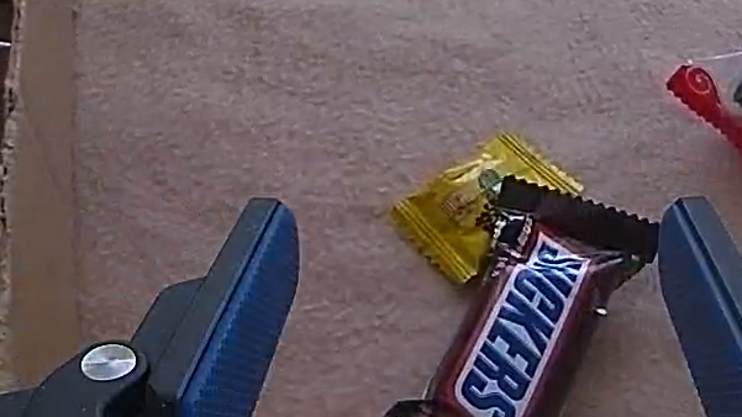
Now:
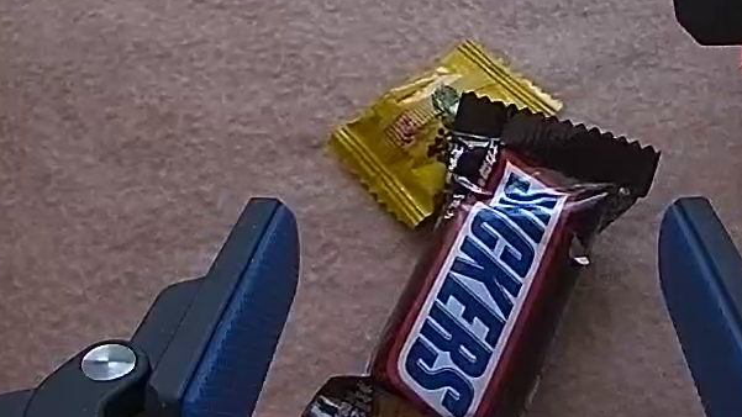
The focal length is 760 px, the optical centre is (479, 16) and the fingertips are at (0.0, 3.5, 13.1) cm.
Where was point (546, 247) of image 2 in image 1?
[573, 300]
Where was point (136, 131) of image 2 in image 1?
[221, 197]
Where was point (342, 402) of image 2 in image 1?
out of view
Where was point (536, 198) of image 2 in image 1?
[564, 262]
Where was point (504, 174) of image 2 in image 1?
[537, 242]
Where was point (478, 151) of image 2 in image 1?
[516, 222]
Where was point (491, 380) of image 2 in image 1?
[530, 403]
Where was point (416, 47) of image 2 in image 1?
[462, 135]
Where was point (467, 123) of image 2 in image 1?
[507, 200]
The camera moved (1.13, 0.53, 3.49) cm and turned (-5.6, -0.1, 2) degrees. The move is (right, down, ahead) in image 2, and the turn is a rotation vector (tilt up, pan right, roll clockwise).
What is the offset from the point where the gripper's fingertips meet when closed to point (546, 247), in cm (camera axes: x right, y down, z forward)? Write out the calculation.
In image 1: (573, 300)
Lens distortion: too large to triangulate
Depth by eye ≈ 13.1 cm
Right of the camera = (x - centre x) · depth / focal length = (546 - 479) · 13.1 / 760 = 1.2 cm
Down from the camera = (y - centre y) · depth / focal length = (247 - 16) · 13.1 / 760 = 4.0 cm
From the fingertips = (right, down, depth) - fingertips = (1.2, 4.0, 13.1) - (0.0, 3.5, 13.1) = (1.2, 0.5, 0.0) cm
If I closed now, would that point be between the fingertips? yes
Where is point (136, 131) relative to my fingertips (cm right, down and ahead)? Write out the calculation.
In image 1: (221, 197)
Lens distortion: too large to triangulate
Depth by eye ≈ 15.8 cm
Right of the camera ≈ -7.7 cm
Down from the camera ≈ 2.6 cm
From the fingertips = (right, down, depth) - fingertips = (-7.7, 2.6, 15.8) - (0.0, 3.5, 13.1) = (-7.7, -0.9, 2.7) cm
If I closed now, would that point be between the fingertips? no
